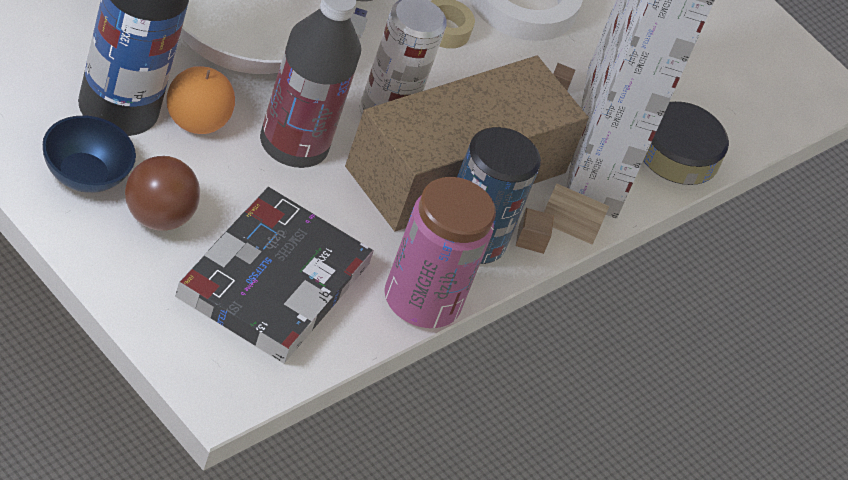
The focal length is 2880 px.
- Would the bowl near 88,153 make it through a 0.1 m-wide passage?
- Yes.
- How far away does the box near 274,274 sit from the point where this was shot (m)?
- Approximately 2.54 m.
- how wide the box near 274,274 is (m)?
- Approximately 0.12 m.
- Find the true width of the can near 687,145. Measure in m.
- Approximately 0.07 m.
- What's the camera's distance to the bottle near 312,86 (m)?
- Approximately 2.59 m.
